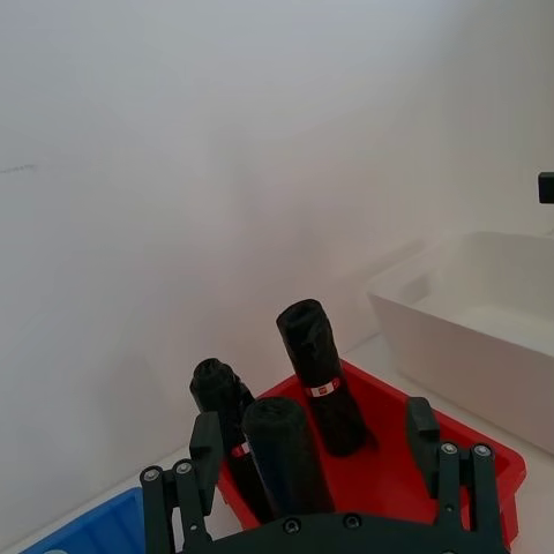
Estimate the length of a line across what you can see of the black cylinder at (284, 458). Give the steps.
Physical span: about 3.8 cm
Edges: (257, 469), (315, 448)
Span in pixels = sqrt((315 - 257)^2 + (469 - 448)^2) = 62 px
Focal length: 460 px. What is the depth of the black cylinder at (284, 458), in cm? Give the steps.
Distance = focal length * physical span / span in pixels = 460 * 3.8 / 62 = 28.2 cm
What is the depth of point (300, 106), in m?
0.538
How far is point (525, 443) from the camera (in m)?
0.403
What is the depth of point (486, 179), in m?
0.711
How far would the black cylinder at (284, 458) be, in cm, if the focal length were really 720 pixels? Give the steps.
Distance = focal length * physical span / span in pixels = 720 * 3.8 / 62 = 44.1 cm
